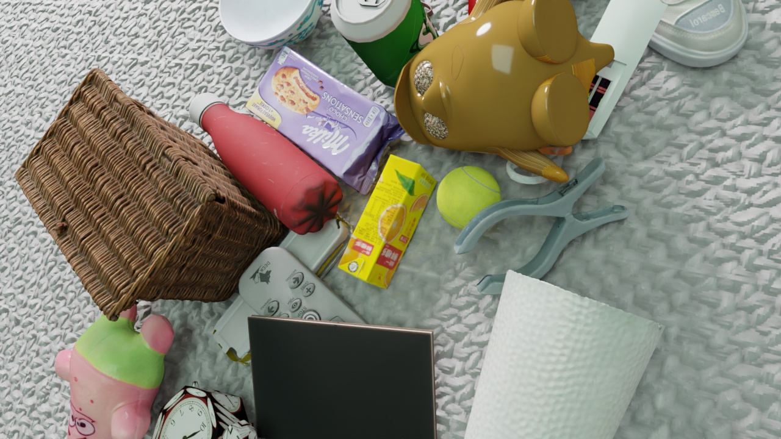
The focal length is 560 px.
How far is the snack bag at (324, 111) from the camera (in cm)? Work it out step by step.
Opposite edges: (259, 83), (383, 163)
Actual size parallel to the image plane ≈ 17.7 cm
Size in the image = √((383 - 259)² + (163 - 83)²) = 148 px
Distance = focal length × actual size / size in the image = 560 × 17.7 / 148 = 67.0 cm
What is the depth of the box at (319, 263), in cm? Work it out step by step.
Opposite edges: (339, 216), (223, 351)
Actual size parallel to the image plane ≈ 20.7 cm
Size in the image = √((339 - 223)² + (351 - 216)²) = 178 px
Distance = focal length × actual size / size in the image = 560 × 20.7 / 178 = 65.1 cm
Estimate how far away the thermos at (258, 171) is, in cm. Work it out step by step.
Opposite edges: (191, 100), (331, 219)
Actual size parallel to the image plane ≈ 21.3 cm
Size in the image = √((331 - 191)² + (219 - 100)²) = 184 px
Distance = focal length × actual size / size in the image = 560 × 21.3 / 184 = 64.8 cm
